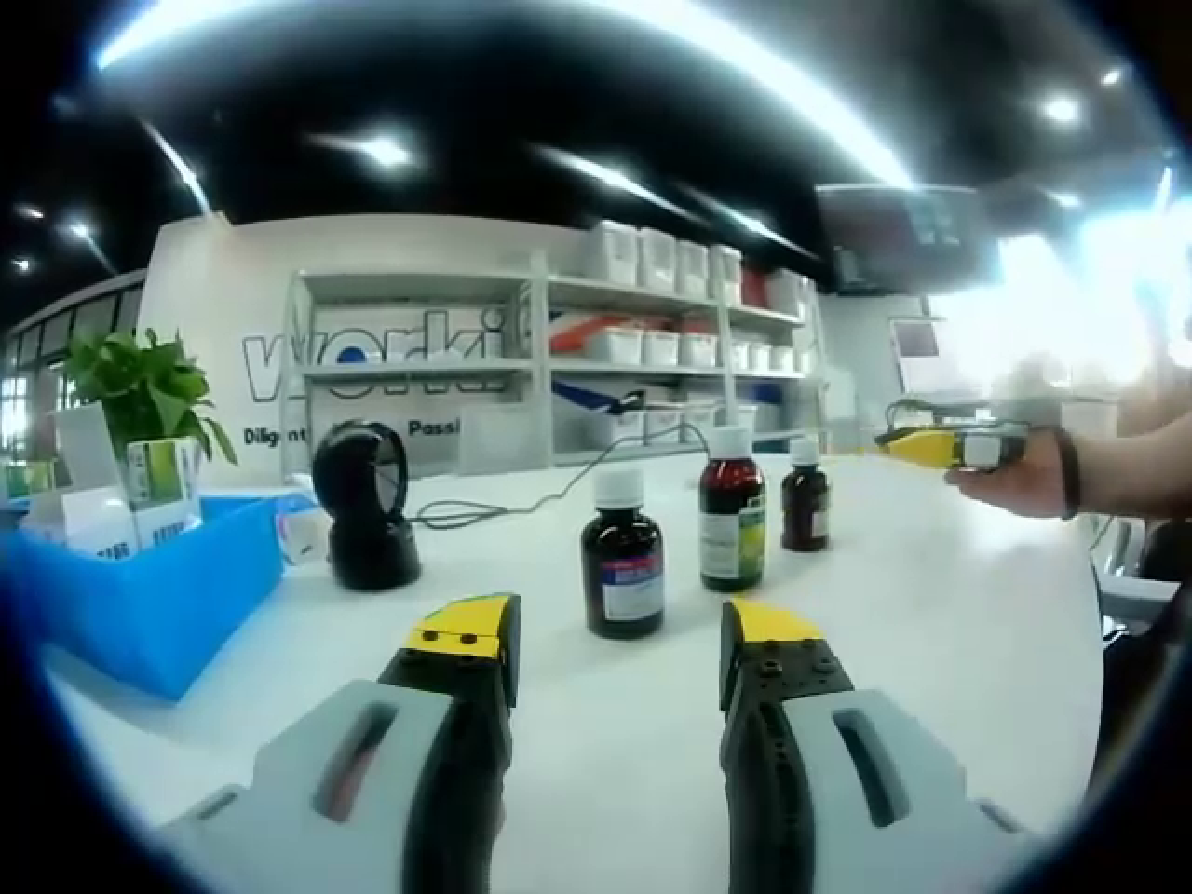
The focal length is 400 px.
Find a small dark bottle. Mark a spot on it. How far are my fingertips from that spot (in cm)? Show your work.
Where the fingertips would meet: pixel (599, 595), depth ≈ 12.4 cm
Small dark bottle: pixel (623, 541), depth ≈ 20.1 cm
Ahead = object depth - fingertip depth = 20.1 - 12.4 = 7.7 cm
Right of the fingertips ≈ 1.1 cm
Down from the fingertips ≈ 0.0 cm
Straight-line distance = sqrt(ahead^2 + right^2 + down^2) = sqrt(7.7^2 + 1.1^2 + 0.0^2) = 7.8 cm
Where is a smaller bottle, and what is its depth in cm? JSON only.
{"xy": [805, 488], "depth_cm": 31.0}
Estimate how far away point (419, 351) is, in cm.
168.0
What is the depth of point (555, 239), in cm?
209.9
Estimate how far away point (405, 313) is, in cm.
164.8
